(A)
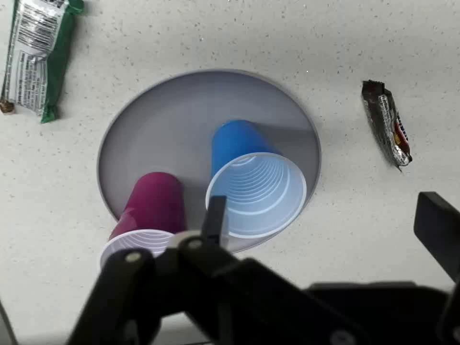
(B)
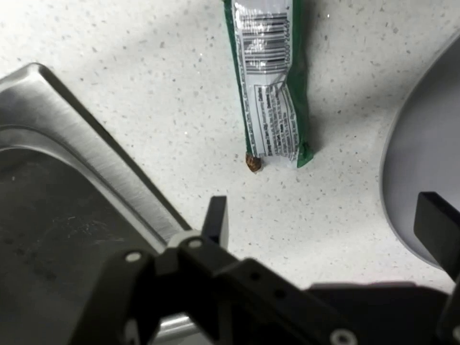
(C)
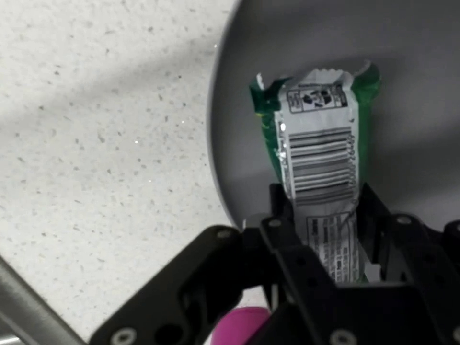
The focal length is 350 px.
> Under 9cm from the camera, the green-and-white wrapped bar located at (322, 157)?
no
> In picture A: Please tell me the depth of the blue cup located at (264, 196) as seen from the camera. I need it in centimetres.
37.1
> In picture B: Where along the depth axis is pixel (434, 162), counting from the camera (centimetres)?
24.8
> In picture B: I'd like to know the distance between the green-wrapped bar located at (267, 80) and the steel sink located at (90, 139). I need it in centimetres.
14.5
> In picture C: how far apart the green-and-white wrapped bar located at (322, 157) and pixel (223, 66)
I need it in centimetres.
5.7
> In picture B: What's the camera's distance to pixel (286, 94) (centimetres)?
20.9
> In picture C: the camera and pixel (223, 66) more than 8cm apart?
yes
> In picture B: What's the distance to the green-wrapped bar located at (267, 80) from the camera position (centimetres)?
20.0
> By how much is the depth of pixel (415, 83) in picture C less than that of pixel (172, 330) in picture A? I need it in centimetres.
43.8
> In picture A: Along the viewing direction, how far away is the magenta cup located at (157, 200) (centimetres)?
36.7
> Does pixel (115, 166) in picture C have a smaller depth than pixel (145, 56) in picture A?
yes
